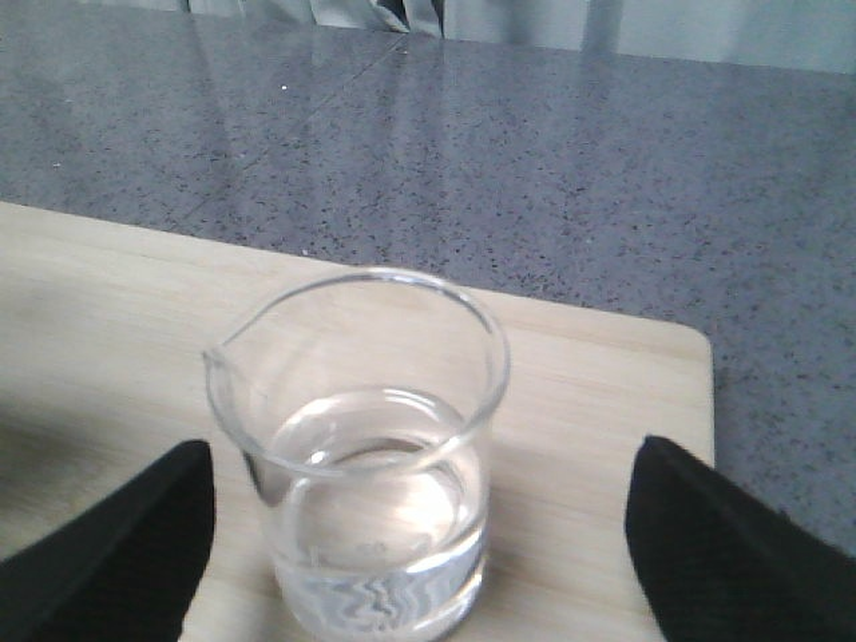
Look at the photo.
gripper approach distance the cup at (355, 391): 25 mm
the cup at (355, 391) vertical misalignment, end effector frame: Up: 6 mm
the cup at (355, 391) horizontal side vs hand: Left
